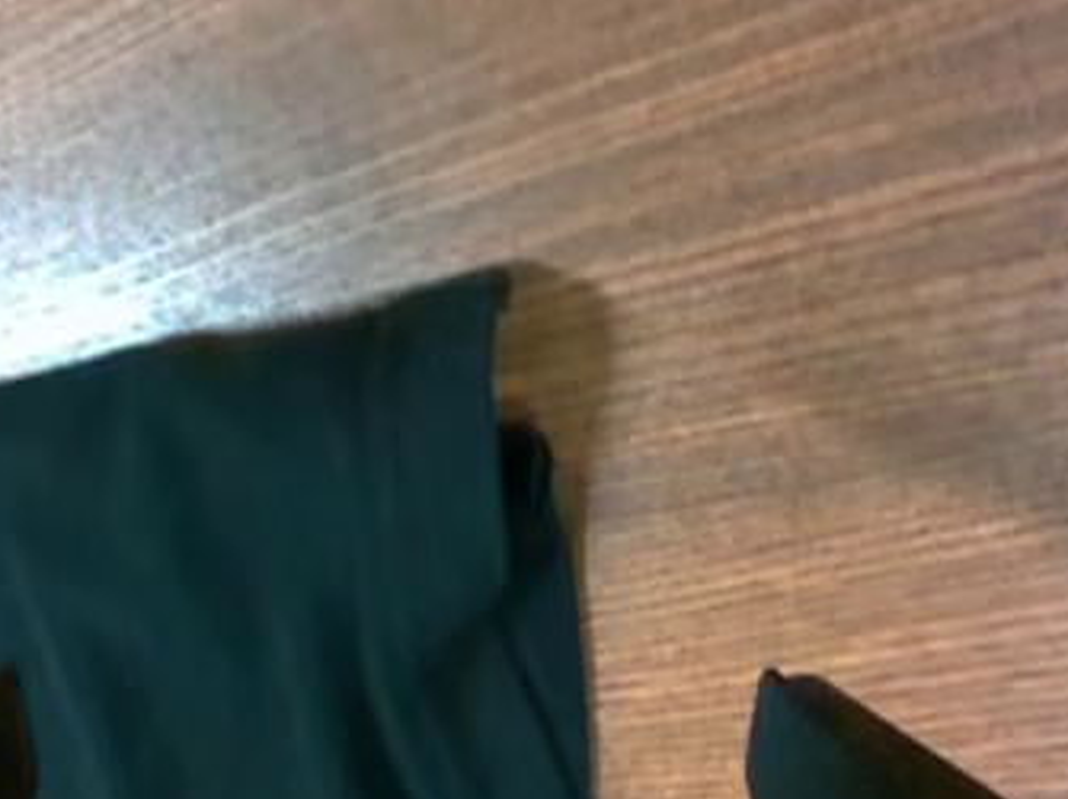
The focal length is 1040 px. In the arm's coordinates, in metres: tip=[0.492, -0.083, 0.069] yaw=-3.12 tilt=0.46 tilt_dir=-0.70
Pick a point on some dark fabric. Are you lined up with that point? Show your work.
Dark fabric: pixel (215, 522)
Going straight down, the gripper lands at: (584, 495)
Offset right in the image: about -0.069 m
Offset up in the image: about -0.014 m
Image right, in the arm's axes = (cos(yaw), sin(yaw)) = (cos(-3.12), sin(-3.12)) = (-1.000, -0.022)
Image up, in the arm's axes = (-sin(yaw), cos(yaw)) = (0.022, -1.000)
Move = offset right * image right + offset up * image up = -0.069 * (-1.000, -0.022) + (-0.014) * (0.022, -1.000) = (0.069, 0.016) m
New position = tip + move = (0.492, -0.083) + (0.069, 0.016) = (0.561, -0.067) m
Length of the move = sqrt(0.069^2 + 0.016^2) = 0.071 m
Lined up (within 0.02 m)? 0.071 >= 0.02, so no
